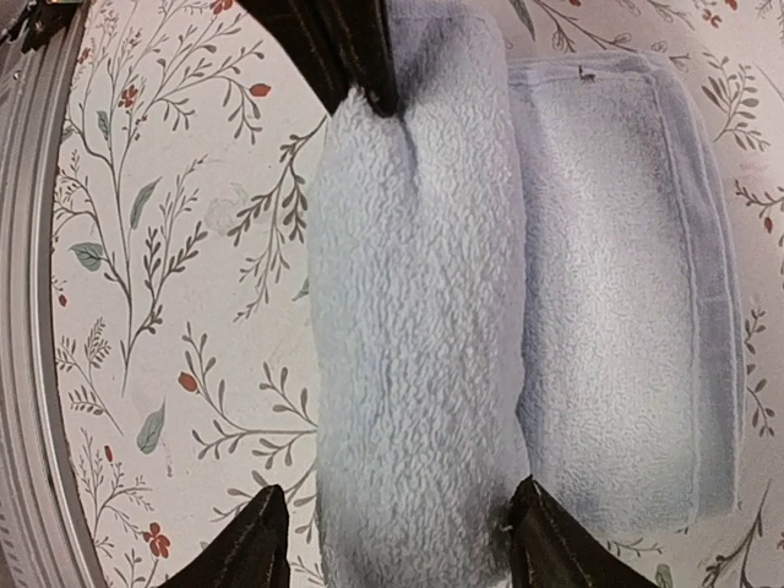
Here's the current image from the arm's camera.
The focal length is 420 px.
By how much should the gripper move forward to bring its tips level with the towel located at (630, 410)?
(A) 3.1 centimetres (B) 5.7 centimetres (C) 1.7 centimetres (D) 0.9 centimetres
(A)
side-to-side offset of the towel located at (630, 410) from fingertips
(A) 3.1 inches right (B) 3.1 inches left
(A)
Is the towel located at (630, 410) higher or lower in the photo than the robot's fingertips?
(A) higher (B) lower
(A)
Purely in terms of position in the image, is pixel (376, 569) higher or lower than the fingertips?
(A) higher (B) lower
(B)
